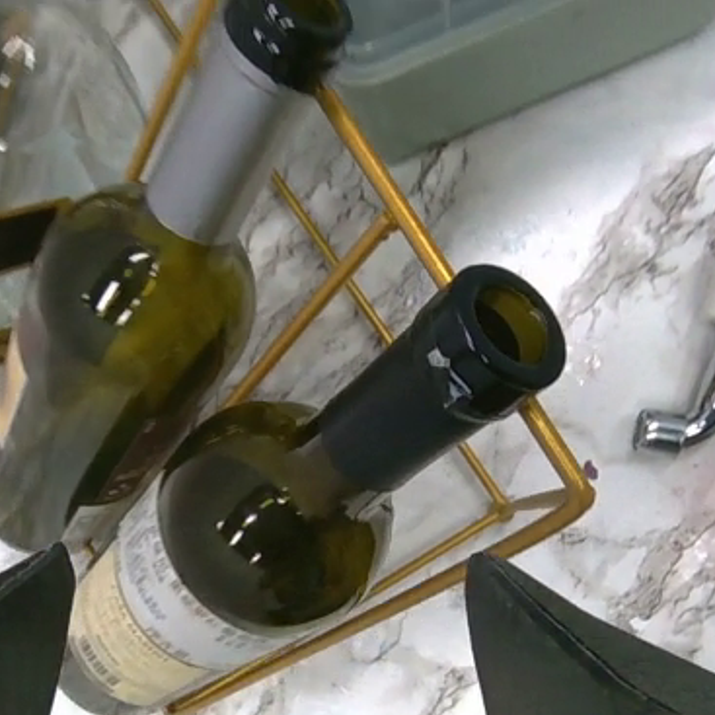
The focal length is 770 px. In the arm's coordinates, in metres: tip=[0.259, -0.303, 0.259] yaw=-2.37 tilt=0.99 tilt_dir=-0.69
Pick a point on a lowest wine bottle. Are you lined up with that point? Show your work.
Lowest wine bottle: pixel (258, 552)
Going straight down, the gripper lands at: (315, 565)
Error right in the image ≈ -0.016 m
Error up in the image ≈ 0.004 m
Image right, in the arm's axes = (cos(yaw), sin(yaw)) = (cos(-2.37), sin(-2.37)) = (-0.717, -0.697)
Image up, in the arm's axes = (-sin(yaw), cos(yaw)) = (0.697, -0.717)
Move = error right * image right + error up * image up = -0.016 * (-0.717, -0.697) + 0.004 * (0.697, -0.717) = (0.014, 0.008) m
New position = tip + move = (0.259, -0.303) + (0.014, 0.008) = (0.273, -0.295) m
Length of the move = sqrt(0.014^2 + 0.008^2) = 0.016 m
Lined up (within 0.02 m)? 0.016 < 0.02, so yes
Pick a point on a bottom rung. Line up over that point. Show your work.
Bottom rung: pixel (521, 536)
Going straight down, the gripper lands at: (315, 565)
Error right in the image ≈ 0.054 m
Error up in the image ≈ 0.008 m
Image right, in the arm's axes = (cos(yaw), sin(yaw)) = (cos(-2.37), sin(-2.37)) = (-0.717, -0.697)
Image up, in the arm's axes = (-sin(yaw), cos(yaw)) = (0.697, -0.717)
Move = error right * image right + error up * image up = 0.054 * (-0.717, -0.697) + 0.008 * (0.697, -0.717) = (-0.033, -0.043) m
New position = tip + move = (0.259, -0.303) + (-0.033, -0.043) = (0.226, -0.346) m
Length of the move = sqrt((-0.033)^2 + (-0.043)^2) = 0.054 m
Lined up already (within 0.02 m)? 0.054 >= 0.02, so no
